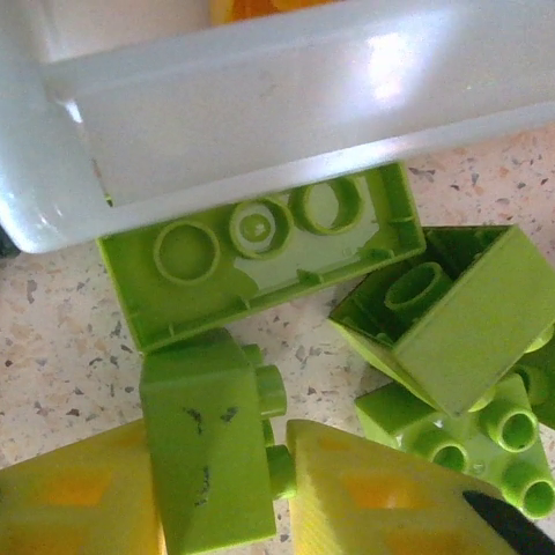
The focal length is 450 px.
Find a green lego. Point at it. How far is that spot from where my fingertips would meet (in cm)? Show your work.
Where the fingertips would meet: at (228, 442), depth ≈ 9.3 cm
Green lego: at (192, 274), depth ≈ 9.2 cm
Forward = object depth - fingertip depth = 9.2 - 9.3 = -0.1 cm
Right of the fingertips ≈ -0.7 cm
Down from the fingertips ≈ -3.5 cm
Distance = sqrt(forward^2 + right^2 + down^2) = sqrt((-0.1)^2 + (-0.7)^2 + (-3.5)^2) = 3.6 cm
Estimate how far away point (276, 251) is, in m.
0.09
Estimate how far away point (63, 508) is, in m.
0.06
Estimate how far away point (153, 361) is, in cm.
8.5
